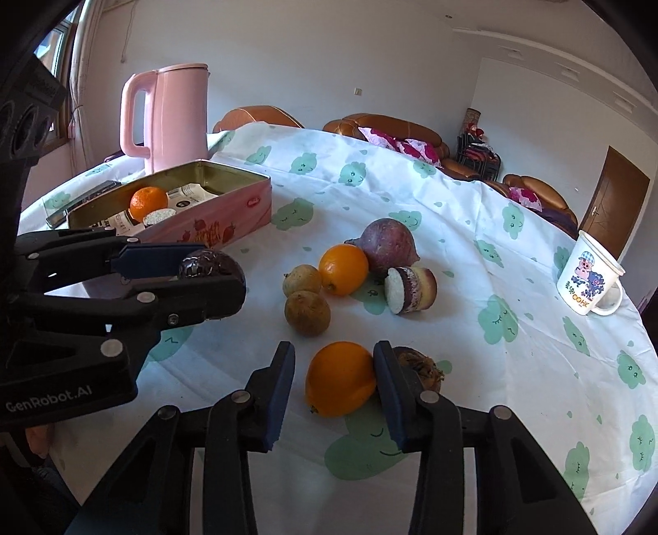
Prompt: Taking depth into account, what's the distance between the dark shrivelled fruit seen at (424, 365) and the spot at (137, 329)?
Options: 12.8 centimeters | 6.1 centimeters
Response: 12.8 centimeters

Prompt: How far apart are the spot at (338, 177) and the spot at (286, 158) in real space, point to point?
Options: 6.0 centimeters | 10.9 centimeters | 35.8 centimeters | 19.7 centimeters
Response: 10.9 centimeters

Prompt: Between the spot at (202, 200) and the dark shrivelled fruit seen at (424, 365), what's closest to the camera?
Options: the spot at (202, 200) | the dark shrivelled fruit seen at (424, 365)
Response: the dark shrivelled fruit seen at (424, 365)

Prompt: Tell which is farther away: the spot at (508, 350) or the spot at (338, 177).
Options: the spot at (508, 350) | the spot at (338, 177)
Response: the spot at (338, 177)

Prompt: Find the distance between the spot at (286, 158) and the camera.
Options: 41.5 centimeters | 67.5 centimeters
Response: 41.5 centimeters

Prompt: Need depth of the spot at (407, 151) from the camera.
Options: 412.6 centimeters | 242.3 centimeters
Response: 242.3 centimeters

